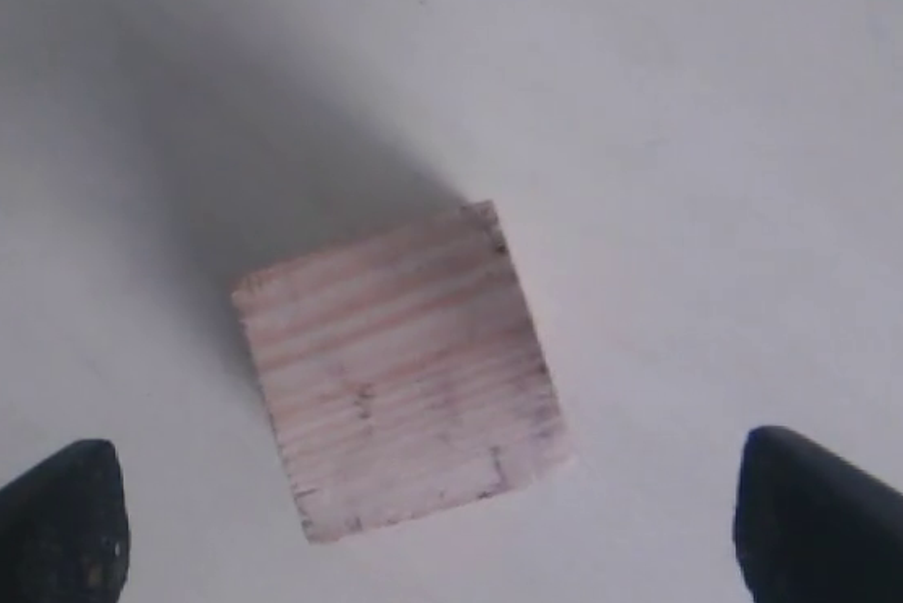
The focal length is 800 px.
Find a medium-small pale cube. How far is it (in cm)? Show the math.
Position in the image: (403, 374)
Edge pixels: (361, 240), (443, 507)
Span in the image = sqrt((443 - 361)^2 + (507 - 240)^2) = 279 px
Physical span: about 4.9 cm
Depth = focal length * physical span / span in the image = 800 * 4.9 / 279 = 14.1 cm
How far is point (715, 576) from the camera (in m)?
0.185
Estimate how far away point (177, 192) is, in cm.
19.1
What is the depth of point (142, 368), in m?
0.191
